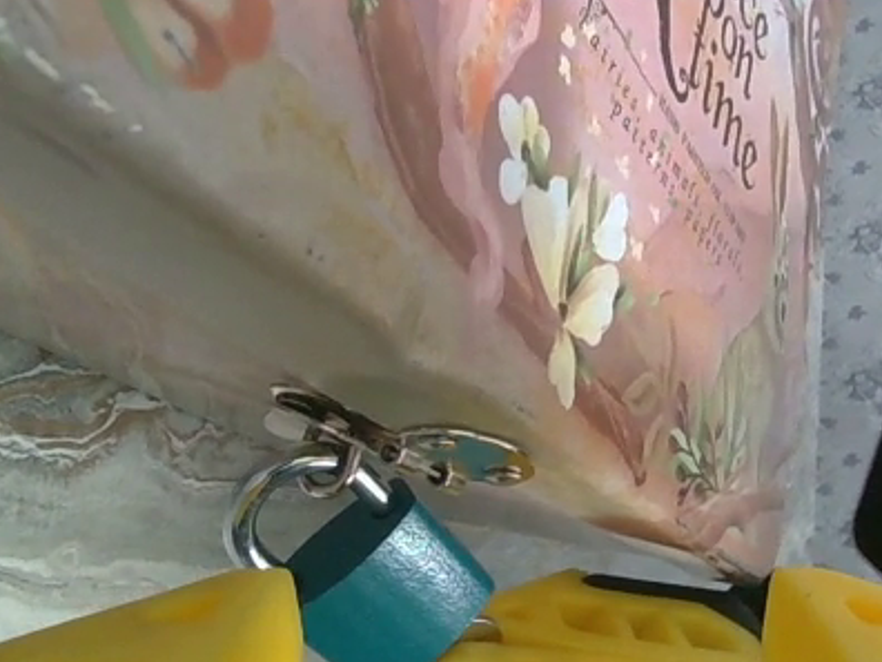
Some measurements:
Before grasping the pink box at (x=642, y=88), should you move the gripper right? yes
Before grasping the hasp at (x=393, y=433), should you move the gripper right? no
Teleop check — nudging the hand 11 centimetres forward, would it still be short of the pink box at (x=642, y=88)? no
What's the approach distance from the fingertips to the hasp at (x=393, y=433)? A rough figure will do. Estimated 3 centimetres.
